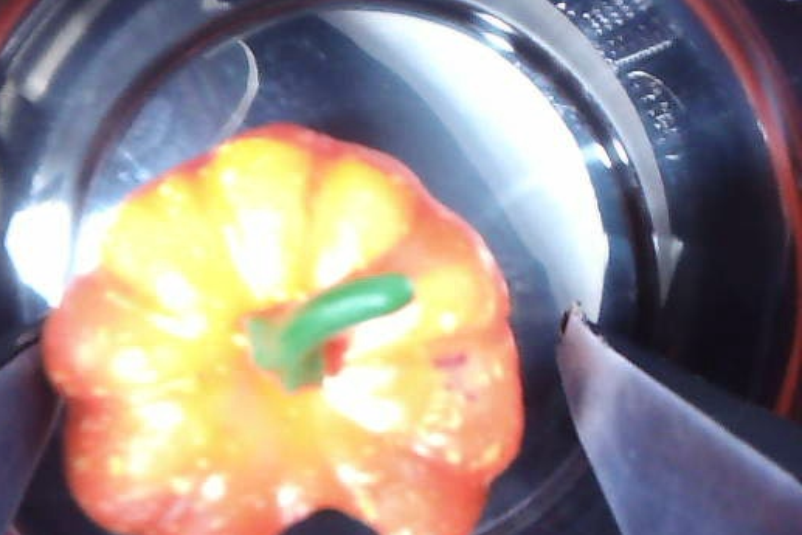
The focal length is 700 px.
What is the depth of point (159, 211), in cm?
9.9
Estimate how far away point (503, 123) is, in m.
0.17
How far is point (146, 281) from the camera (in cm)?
9.6
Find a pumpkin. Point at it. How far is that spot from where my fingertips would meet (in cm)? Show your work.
Where the fingertips would meet: pixel (317, 329), depth: about 13.4 cm
Pumpkin: pixel (283, 354), depth: about 8.8 cm
Ahead = object depth - fingertip depth = 8.8 - 13.4 = -4.6 cm
Right of the fingertips: about -0.4 cm
Down from the fingertips: about -0.6 cm
Total distance = sqrt(ahead^2 + right^2 + down^2) = sqrt((-4.6)^2 + (-0.4)^2 + (-0.6)^2) = 4.7 cm
